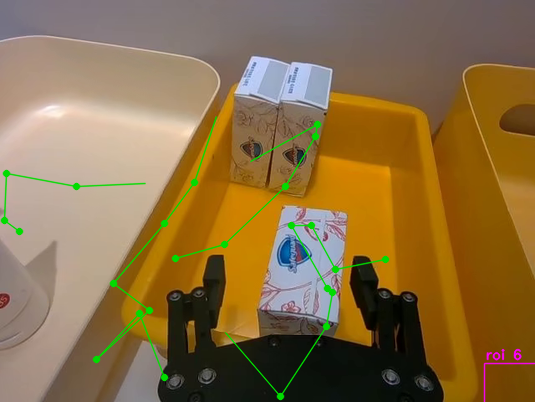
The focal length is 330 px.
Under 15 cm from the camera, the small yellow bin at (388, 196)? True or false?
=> false
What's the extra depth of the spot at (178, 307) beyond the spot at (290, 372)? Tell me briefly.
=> Estimated 3.2 cm.
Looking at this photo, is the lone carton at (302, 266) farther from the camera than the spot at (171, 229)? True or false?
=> false
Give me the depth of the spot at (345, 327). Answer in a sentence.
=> The spot at (345, 327) sits about 23.8 cm away.
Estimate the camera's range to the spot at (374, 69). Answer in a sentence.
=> The depth is 29.4 cm.
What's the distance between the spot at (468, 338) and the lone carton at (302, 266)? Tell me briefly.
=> Somewhere around 9.7 cm.
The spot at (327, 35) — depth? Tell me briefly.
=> Depth: 28.1 cm.
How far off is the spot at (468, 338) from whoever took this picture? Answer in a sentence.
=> It's about 16.7 cm away.
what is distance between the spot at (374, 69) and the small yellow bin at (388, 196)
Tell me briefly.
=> Around 11.8 cm.
